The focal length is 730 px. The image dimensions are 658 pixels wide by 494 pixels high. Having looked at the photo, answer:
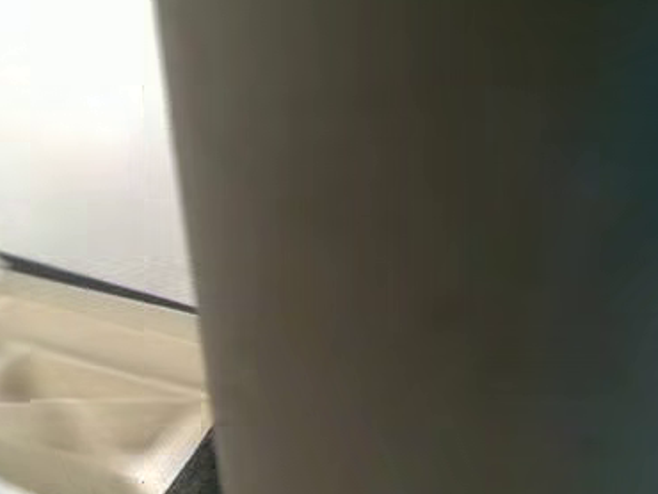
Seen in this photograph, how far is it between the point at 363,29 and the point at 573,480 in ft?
0.117

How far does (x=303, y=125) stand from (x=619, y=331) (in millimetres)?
26

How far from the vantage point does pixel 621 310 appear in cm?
4.7

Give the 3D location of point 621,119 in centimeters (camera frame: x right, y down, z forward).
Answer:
(1.8, -0.8, 4.4)

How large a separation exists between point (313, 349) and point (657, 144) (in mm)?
29

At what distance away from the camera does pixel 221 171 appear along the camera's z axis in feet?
0.193

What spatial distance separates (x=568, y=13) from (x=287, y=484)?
44 millimetres

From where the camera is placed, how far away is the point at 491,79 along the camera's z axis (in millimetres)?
45

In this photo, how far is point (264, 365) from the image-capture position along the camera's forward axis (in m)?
0.061

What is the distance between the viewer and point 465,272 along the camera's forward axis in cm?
4.9

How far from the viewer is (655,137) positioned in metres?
0.044

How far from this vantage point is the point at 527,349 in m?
0.050

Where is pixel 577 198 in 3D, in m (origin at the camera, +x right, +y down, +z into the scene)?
(0.016, -0.003, 0.046)

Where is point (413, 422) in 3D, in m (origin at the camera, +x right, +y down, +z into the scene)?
(0.007, 0.013, 0.055)

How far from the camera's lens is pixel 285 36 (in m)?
0.051

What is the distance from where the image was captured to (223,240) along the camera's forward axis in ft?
0.201
